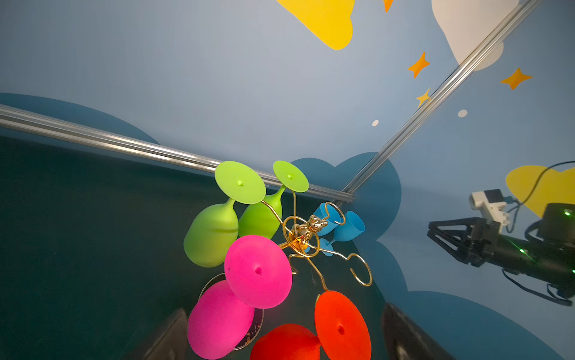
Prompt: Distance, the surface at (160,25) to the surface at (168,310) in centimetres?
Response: 52.0 cm

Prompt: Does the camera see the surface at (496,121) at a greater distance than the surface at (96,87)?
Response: yes

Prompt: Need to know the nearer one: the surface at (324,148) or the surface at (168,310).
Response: the surface at (168,310)

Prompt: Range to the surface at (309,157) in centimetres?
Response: 80.1 cm

